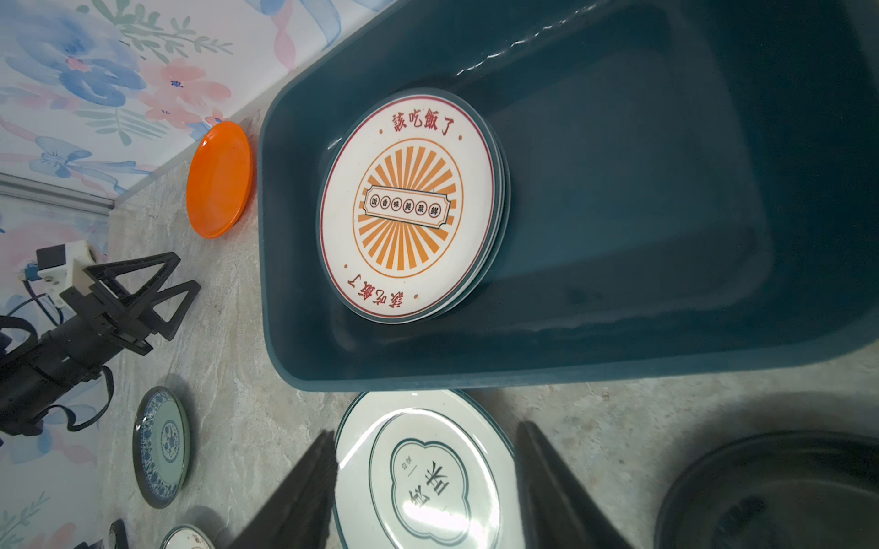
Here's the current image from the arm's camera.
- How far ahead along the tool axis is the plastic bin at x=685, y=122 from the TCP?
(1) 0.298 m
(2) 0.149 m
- 2
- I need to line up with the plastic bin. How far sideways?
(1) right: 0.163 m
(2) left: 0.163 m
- 1
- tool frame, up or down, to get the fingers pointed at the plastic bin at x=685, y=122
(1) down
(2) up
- 2
